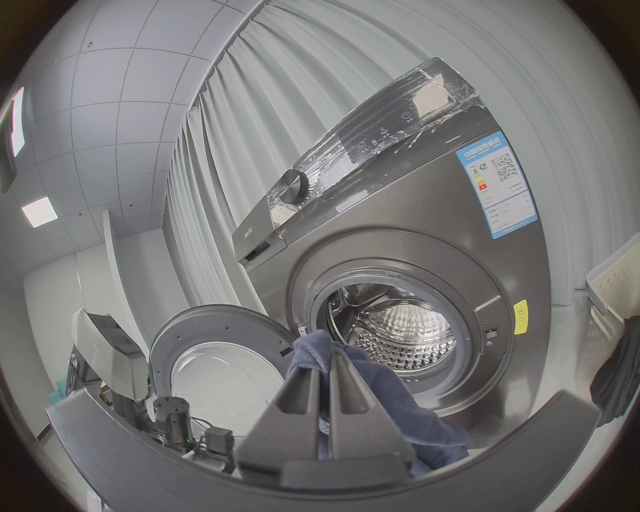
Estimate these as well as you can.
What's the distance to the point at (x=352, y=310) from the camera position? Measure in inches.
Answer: 26.3 inches or so.
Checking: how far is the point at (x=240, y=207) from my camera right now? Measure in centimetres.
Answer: Around 117.7 centimetres.
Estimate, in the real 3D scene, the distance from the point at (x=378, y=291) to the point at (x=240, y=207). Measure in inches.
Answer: Approximately 43.4 inches.
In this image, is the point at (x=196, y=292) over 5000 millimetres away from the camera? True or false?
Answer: False.
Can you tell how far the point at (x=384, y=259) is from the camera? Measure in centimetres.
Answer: Estimated at 24.7 centimetres.
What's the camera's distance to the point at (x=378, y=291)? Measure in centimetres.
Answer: The camera is 58.3 centimetres from the point at (x=378, y=291).
